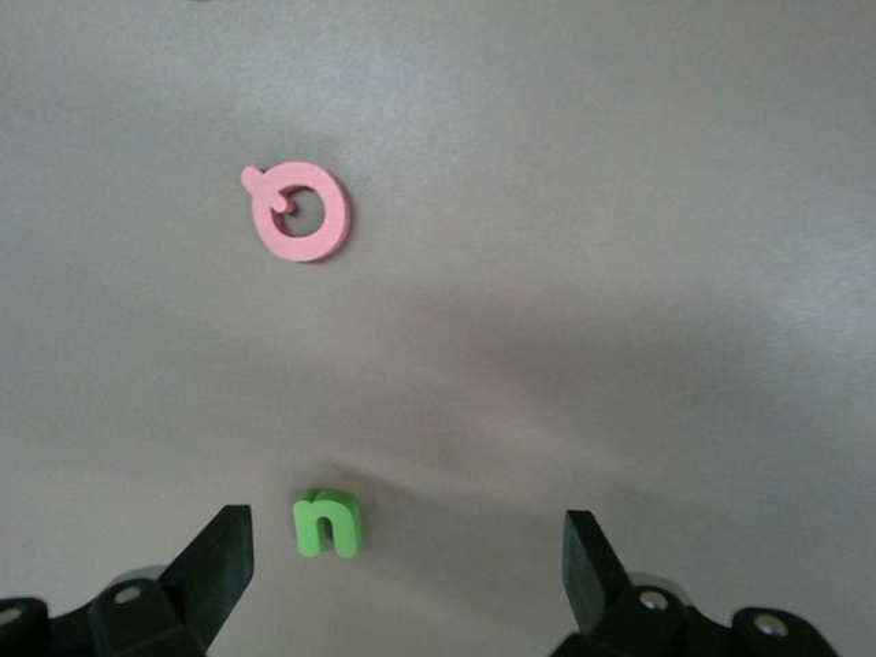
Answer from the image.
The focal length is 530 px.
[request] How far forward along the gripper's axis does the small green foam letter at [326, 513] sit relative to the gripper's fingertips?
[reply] 33 mm
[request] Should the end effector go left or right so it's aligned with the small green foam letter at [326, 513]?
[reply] left
